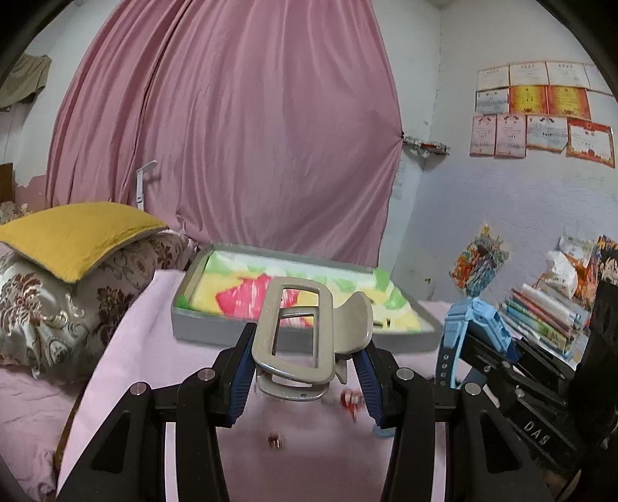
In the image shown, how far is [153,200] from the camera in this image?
1161 mm

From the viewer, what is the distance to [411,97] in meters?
1.220

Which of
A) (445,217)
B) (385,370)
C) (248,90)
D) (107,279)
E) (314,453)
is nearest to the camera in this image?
(385,370)

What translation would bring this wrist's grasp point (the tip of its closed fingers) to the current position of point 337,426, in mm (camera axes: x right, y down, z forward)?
(27, 96, 34)

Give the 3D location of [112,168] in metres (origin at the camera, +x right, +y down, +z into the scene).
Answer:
(-1.184, -0.616, 0.998)

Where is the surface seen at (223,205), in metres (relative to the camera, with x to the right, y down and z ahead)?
(-0.472, -0.370, 1.284)

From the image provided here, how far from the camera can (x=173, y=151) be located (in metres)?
1.091

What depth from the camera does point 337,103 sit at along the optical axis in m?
1.133

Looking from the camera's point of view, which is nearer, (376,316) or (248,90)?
(376,316)

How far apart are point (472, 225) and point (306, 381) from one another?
134.0 centimetres

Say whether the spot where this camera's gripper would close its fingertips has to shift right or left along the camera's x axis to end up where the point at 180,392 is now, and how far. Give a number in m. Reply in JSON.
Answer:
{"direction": "left", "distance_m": 0.039}

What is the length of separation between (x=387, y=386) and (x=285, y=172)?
4.364ft

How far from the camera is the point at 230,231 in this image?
1349 mm

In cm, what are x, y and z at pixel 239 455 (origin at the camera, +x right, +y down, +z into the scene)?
(-4.5, 12.8, 12.2)

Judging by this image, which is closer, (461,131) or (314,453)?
(314,453)

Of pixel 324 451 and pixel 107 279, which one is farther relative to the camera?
pixel 107 279

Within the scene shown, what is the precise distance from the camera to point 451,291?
1149 mm

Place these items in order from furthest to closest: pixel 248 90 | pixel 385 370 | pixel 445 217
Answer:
pixel 445 217, pixel 248 90, pixel 385 370

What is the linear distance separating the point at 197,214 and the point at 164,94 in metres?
0.814

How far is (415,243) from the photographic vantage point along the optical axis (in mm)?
1503

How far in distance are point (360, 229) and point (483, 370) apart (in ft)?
4.691

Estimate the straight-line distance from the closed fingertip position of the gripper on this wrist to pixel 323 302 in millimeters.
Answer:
19

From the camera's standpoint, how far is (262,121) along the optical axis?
111.5 cm

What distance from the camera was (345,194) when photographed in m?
1.381

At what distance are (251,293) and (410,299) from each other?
27.1 cm

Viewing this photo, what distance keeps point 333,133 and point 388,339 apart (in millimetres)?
1288

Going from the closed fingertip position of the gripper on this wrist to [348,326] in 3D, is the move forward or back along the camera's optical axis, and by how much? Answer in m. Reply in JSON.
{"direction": "back", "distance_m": 0.023}
